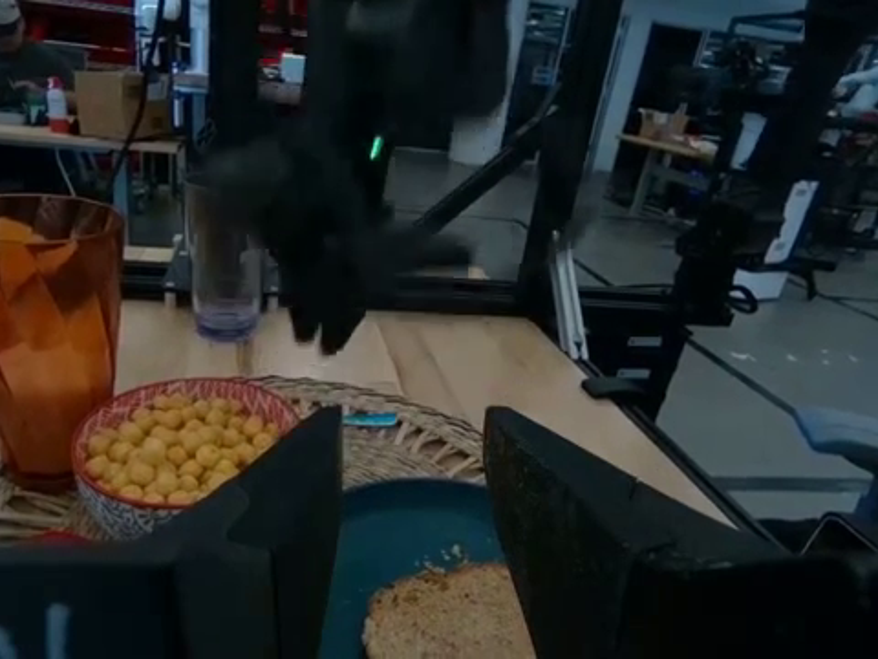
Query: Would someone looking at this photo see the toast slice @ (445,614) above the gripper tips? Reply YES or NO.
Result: NO
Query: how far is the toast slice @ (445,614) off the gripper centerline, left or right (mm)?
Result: right by 25 mm
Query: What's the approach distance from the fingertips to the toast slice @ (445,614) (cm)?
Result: 11.9 cm
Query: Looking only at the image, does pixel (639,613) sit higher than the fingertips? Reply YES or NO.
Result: NO
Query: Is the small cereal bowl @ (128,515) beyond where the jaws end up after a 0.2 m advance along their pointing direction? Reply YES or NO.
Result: NO
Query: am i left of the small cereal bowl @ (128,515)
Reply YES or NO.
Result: NO
